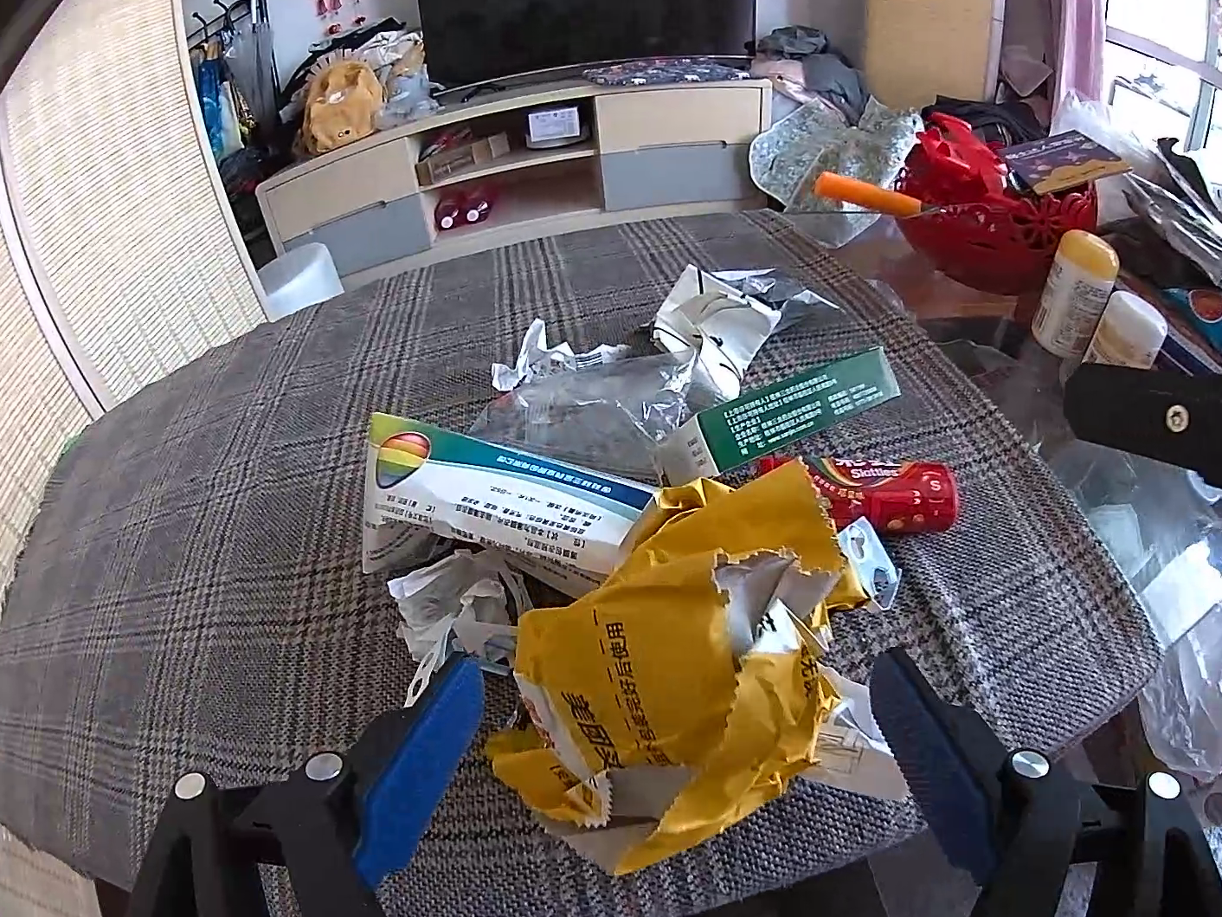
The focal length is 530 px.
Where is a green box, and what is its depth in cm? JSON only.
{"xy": [794, 413], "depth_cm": 19.9}
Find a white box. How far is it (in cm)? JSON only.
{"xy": [489, 500], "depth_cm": 17.2}
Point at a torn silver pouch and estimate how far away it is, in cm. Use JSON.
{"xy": [725, 317], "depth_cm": 28.3}
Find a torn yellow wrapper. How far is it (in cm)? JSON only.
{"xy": [680, 673], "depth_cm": 10.8}
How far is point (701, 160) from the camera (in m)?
1.25
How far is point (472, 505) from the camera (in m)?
0.17
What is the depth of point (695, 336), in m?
0.28
